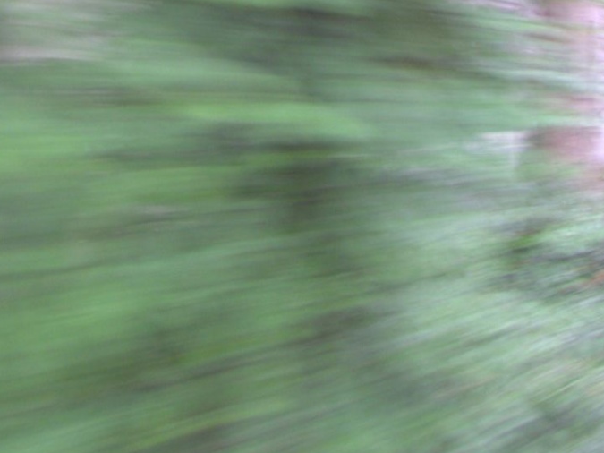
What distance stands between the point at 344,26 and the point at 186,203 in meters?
0.85

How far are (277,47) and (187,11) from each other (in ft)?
1.23

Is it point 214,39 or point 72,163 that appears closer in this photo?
point 72,163

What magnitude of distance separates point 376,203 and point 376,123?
29.8 ft

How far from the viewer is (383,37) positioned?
3.10 m

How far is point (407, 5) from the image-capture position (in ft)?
10.1

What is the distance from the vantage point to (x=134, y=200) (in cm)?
273

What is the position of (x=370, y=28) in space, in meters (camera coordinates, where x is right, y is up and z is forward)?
(0.23, 0.66, 3.10)

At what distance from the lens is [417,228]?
33.2 ft

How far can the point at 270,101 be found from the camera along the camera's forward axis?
288 cm

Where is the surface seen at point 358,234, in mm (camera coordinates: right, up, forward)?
(359, -42, 6217)

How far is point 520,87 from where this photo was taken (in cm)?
340

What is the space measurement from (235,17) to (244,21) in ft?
0.13

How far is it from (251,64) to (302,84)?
0.58 ft

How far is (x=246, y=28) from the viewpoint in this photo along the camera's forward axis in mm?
2713

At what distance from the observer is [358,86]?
2876mm

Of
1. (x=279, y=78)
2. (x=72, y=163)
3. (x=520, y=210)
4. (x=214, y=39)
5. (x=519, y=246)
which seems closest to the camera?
(x=72, y=163)

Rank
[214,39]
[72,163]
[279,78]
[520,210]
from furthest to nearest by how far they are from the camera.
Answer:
[520,210] > [279,78] > [214,39] > [72,163]

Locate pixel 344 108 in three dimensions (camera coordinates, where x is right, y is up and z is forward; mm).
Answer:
(133, 367, 2919)

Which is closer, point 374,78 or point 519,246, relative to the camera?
point 374,78

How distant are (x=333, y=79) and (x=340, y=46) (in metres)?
0.15

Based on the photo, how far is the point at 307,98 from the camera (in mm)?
2803
